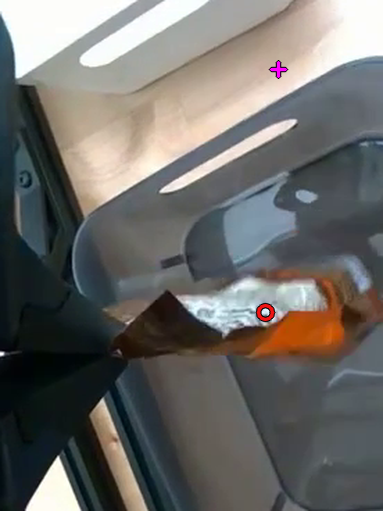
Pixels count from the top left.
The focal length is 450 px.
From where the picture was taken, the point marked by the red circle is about 10.5 cm away.
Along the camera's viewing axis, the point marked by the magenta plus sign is 21.6 cm out.
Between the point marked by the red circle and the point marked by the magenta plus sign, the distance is 14.9 cm.
